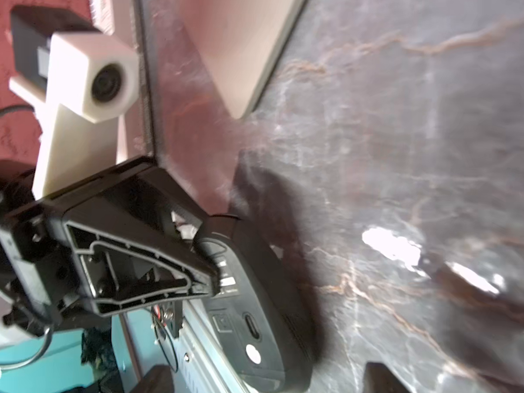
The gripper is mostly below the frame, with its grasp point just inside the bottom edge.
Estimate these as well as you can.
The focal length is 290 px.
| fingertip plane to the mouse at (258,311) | 4 cm |
